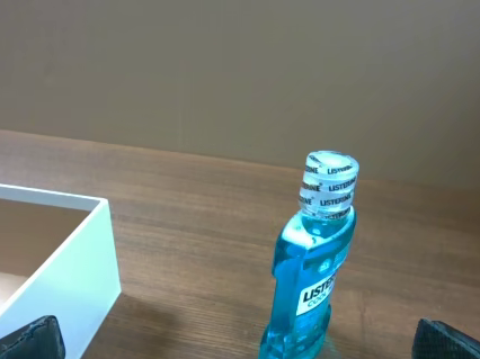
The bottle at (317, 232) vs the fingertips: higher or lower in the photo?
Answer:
Higher.
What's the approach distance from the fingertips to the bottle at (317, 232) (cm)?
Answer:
Approximately 12cm.
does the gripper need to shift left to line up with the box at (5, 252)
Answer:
Yes.
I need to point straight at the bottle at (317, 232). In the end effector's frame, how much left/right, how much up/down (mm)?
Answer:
Right by 41mm and down by 37mm.
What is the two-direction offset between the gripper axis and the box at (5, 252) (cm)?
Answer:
Left by 23cm and down by 11cm.
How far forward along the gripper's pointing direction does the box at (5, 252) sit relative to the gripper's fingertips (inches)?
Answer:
Approximately 8in.
